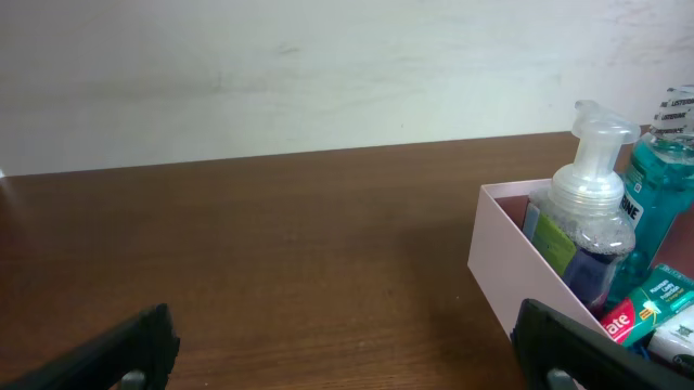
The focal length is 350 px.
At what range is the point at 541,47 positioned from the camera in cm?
56.2

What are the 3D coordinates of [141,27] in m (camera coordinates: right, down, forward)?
(-0.288, -0.235, 0.486)

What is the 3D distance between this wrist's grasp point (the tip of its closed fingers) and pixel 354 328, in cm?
21.4

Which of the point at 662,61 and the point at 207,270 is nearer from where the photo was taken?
the point at 207,270

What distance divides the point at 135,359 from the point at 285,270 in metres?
0.29

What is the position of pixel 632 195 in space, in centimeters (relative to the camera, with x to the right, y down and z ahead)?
(21.3, 0.0, 26.1)

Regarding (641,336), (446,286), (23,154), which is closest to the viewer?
(641,336)

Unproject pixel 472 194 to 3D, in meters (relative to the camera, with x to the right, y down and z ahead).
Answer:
(0.166, -0.002, 0.472)

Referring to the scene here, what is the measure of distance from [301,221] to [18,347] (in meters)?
0.28

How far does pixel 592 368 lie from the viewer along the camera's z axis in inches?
2.61

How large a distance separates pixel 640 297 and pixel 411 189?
27.9cm

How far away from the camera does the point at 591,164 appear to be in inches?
8.90

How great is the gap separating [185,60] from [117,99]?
4.95 inches

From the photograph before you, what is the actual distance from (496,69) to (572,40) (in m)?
0.13

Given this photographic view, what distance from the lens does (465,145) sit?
0.61 m

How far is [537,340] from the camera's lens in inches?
3.32

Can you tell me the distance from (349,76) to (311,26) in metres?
0.09

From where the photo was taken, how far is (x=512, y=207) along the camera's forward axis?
31.6 cm

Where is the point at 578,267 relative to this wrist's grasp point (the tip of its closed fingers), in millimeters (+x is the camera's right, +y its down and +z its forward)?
(156, 14, 140)

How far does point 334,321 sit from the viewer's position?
304 millimetres

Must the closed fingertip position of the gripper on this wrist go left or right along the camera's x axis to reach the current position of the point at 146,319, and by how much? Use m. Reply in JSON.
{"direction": "left", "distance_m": 0.047}

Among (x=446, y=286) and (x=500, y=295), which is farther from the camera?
(x=446, y=286)

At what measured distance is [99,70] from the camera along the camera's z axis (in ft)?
1.67

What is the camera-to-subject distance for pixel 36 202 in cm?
51.1

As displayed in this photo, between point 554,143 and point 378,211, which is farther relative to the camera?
point 554,143

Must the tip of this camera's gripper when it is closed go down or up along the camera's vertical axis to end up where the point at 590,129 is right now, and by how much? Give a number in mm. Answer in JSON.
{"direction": "up", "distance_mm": 76}

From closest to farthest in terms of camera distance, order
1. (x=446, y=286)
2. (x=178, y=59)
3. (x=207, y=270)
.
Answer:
(x=446, y=286)
(x=207, y=270)
(x=178, y=59)
